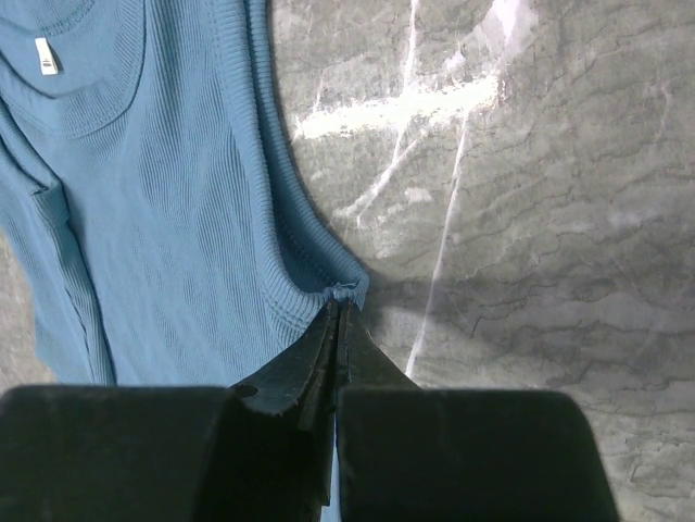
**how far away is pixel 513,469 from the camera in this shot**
3.0 centimetres

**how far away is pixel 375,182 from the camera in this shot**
14.5 centimetres

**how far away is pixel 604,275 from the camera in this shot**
11.8 centimetres

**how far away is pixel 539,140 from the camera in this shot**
11.6 centimetres

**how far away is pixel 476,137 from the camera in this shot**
12.4 centimetres

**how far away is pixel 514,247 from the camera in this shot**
12.9 centimetres

